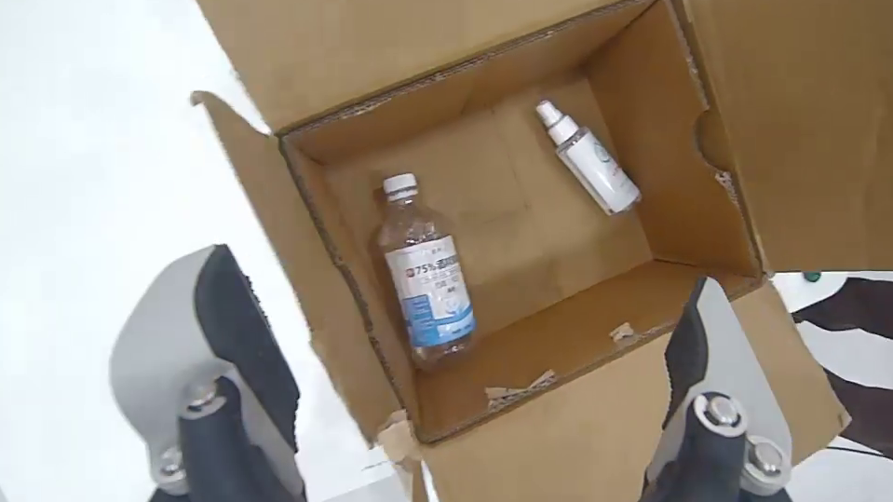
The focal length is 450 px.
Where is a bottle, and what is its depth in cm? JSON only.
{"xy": [415, 240], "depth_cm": 39.2}
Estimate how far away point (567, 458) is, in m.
0.30
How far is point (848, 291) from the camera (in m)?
1.01
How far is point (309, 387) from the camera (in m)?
0.45
